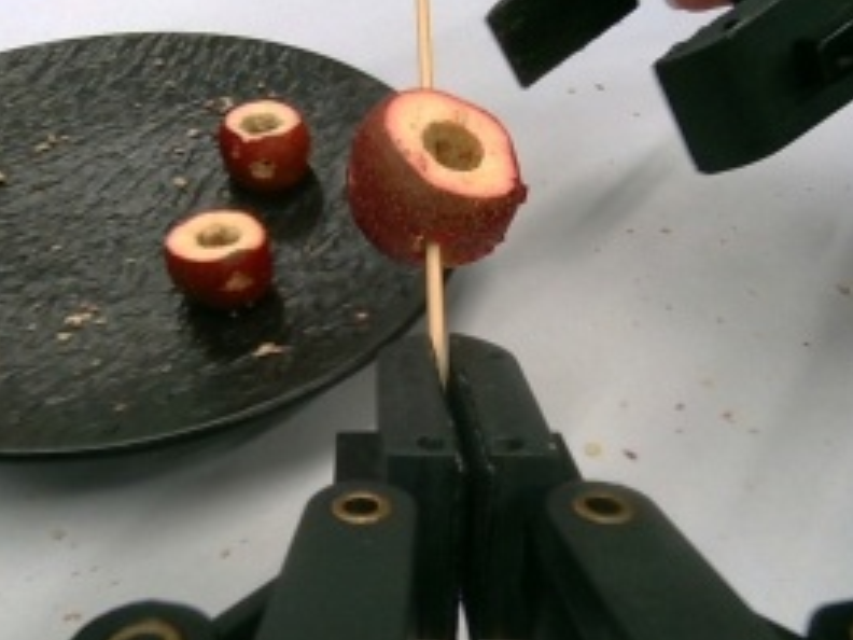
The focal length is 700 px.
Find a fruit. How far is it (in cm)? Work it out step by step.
Position in the image: (437, 189)
Edge pixels: (351, 171), (525, 186)
Span in the image = √((525 - 351)² + (186 - 171)²) = 175 px
Physical span ≈ 2.5 cm
Depth = focal length · physical span / span in the image = 700 · 2.5 / 175 = 10.0 cm
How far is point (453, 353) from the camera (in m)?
0.10
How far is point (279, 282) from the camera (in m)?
0.20
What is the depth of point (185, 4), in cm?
35.9
